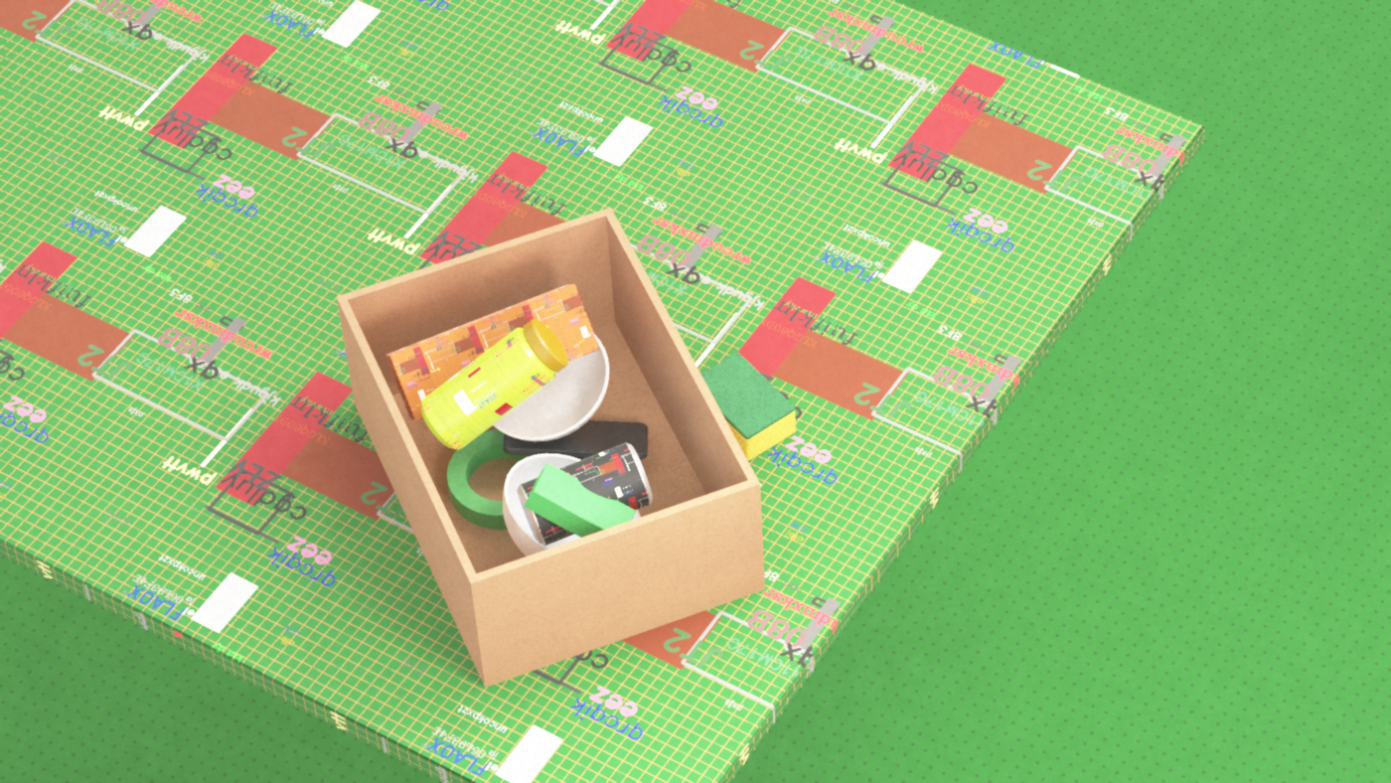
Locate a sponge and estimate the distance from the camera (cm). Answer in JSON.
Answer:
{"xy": [750, 404], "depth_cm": 407.6}

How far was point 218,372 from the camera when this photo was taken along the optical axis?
4.19 metres

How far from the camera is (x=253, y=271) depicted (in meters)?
4.28

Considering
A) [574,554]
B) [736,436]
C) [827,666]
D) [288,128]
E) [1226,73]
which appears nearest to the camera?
[574,554]

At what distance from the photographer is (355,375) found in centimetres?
407.6

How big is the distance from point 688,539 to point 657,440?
0.26m

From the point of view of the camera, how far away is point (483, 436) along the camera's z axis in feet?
13.39

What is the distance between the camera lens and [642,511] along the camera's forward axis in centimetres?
403.9

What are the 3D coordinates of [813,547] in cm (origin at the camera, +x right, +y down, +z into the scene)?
(11.9, 15.8, 400.5)

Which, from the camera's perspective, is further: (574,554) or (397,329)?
(397,329)

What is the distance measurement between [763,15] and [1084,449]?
994mm

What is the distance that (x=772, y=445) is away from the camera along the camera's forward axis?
13.414 ft

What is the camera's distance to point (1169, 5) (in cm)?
576.1

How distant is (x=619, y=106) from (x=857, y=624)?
0.94 meters

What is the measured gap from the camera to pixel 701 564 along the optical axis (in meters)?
3.90

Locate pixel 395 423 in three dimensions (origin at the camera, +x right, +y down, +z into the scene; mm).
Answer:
(-297, 32, 3910)

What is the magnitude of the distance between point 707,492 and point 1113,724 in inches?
42.85

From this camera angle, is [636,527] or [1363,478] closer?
[636,527]
